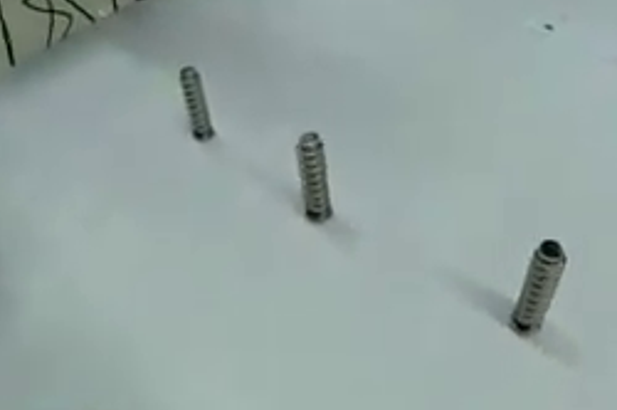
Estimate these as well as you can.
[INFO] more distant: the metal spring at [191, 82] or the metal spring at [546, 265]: the metal spring at [191, 82]
